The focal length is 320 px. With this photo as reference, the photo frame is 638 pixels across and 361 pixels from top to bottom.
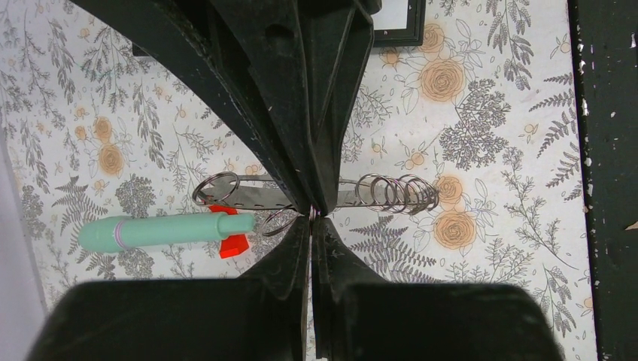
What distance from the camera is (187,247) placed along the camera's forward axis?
0.41 m

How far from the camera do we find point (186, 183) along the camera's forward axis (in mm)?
396

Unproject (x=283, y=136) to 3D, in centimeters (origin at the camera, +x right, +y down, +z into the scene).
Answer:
(-1.2, -1.6, 10.8)

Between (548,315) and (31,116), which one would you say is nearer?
(548,315)

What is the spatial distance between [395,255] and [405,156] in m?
0.10

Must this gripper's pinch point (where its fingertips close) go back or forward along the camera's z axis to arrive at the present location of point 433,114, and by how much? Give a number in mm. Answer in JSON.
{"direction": "forward", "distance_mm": 165}

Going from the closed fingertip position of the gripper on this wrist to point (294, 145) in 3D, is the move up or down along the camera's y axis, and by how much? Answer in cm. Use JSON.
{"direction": "up", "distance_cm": 3.1}

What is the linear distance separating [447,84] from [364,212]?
150mm

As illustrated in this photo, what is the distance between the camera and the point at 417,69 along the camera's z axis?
1.027ft

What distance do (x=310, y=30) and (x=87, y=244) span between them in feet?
1.41

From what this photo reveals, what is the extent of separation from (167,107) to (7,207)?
12.78 inches

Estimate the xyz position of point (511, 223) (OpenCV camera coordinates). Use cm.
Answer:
(18.4, 3.8, 31.0)

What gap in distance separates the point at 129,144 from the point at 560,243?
0.49 meters

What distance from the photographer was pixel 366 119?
332 mm

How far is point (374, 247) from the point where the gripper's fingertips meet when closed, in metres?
0.21

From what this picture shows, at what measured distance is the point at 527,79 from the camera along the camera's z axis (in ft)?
0.95

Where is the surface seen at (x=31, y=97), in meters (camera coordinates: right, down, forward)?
(-0.399, -0.119, 0.441)

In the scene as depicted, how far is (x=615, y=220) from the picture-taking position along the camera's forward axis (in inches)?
11.31

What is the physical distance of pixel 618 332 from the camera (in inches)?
11.73

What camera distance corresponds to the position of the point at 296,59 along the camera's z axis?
0.09 meters

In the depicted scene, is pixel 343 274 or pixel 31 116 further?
pixel 31 116

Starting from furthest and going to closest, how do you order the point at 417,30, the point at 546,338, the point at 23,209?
the point at 23,209 > the point at 417,30 > the point at 546,338

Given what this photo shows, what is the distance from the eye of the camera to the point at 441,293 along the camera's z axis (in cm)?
3.3

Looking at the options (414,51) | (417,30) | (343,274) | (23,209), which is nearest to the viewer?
(343,274)

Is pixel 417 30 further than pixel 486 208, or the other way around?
pixel 486 208

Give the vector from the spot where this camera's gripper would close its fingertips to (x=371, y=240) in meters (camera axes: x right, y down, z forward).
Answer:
(0.057, 0.042, 0.198)

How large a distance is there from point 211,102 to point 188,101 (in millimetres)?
310
